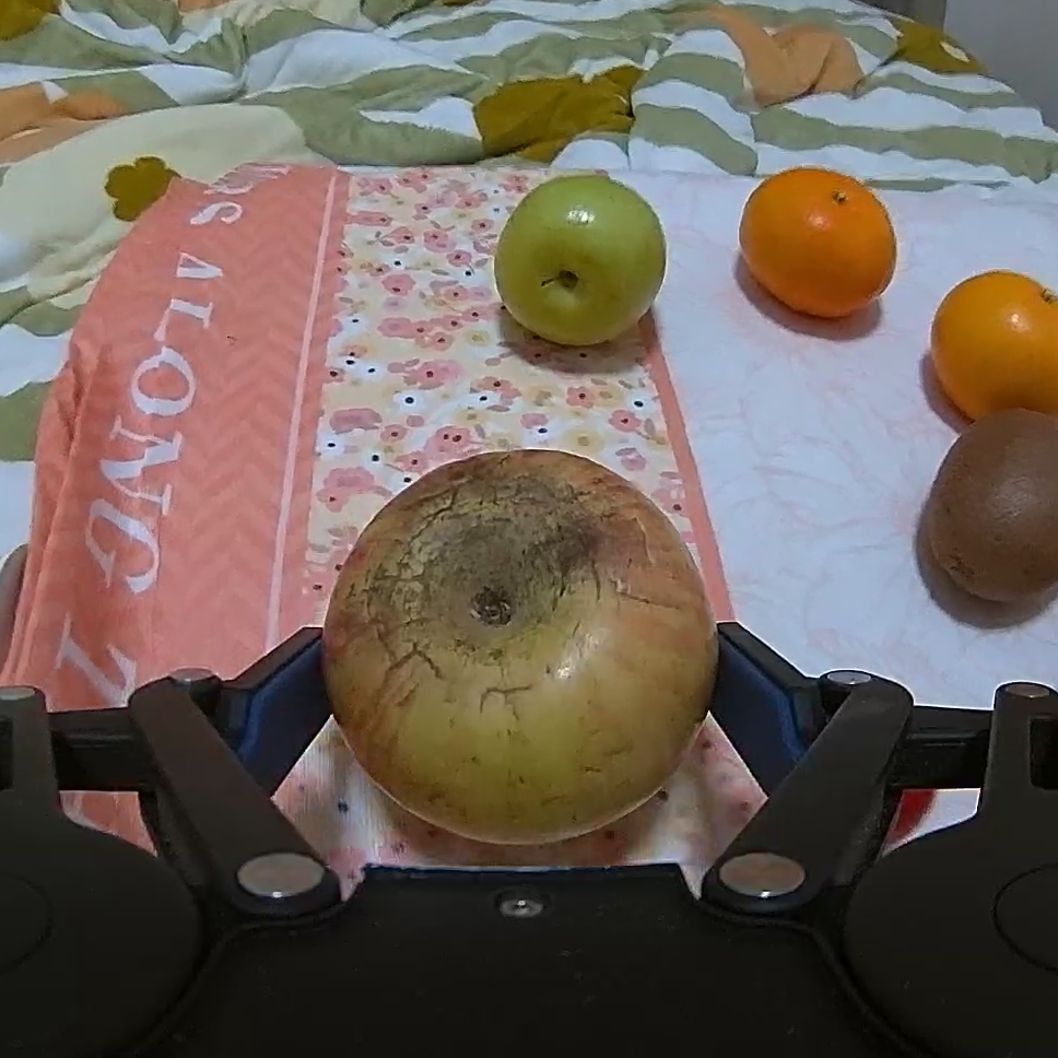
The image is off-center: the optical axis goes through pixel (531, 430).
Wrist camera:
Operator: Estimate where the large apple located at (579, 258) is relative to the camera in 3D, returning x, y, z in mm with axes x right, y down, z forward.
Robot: (16, -57, 232)
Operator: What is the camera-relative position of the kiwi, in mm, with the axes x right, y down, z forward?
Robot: (131, 12, 189)
